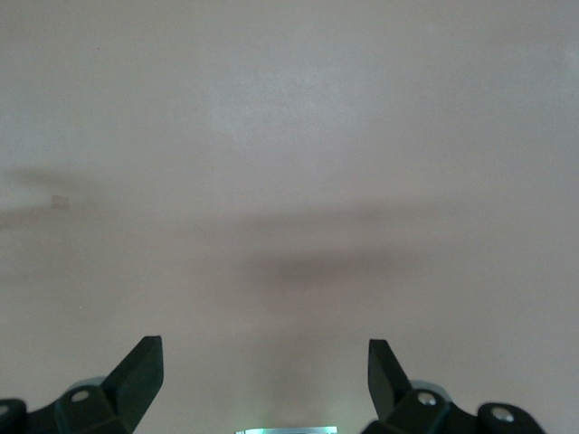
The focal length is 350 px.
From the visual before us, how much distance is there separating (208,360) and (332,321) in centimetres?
24.1

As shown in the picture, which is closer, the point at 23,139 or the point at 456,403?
the point at 23,139

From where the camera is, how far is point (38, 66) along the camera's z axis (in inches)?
21.73

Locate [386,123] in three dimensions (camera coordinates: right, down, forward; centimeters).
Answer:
(15.0, -15.0, 55.2)

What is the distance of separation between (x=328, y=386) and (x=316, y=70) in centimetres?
55.5

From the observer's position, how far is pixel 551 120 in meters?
0.54

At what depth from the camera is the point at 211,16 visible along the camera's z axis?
1.736 ft

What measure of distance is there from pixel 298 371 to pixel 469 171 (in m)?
0.46

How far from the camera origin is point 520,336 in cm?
61.7

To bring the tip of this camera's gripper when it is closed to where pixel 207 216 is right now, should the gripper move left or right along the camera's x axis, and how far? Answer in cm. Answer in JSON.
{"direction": "left", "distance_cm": 13.1}

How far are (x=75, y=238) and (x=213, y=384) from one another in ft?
1.20

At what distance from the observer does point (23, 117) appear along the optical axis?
569 millimetres

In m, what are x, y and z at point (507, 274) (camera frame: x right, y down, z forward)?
(0.370, 0.096, 0.595)

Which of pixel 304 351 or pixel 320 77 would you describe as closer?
pixel 320 77

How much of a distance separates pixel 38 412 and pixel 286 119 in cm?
50.5

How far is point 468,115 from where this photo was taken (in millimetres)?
546

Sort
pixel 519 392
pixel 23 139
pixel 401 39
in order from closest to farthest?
pixel 401 39, pixel 23 139, pixel 519 392

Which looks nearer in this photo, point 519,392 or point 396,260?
point 396,260

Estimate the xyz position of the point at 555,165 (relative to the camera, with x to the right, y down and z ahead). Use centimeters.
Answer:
(42.2, -8.6, 55.6)

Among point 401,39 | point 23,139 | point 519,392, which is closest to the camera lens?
point 401,39

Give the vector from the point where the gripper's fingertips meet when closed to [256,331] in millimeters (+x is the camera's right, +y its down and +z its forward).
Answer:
(-53, 144, 467)

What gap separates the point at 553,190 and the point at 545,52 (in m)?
0.21

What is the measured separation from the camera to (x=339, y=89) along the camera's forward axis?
545 millimetres

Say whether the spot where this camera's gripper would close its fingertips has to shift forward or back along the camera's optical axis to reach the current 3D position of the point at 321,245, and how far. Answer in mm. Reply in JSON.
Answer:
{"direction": "forward", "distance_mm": 431}

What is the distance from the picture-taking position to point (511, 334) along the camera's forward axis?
61.6 centimetres

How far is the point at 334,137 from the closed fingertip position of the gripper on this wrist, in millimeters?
445

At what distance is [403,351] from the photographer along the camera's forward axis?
2.066 ft
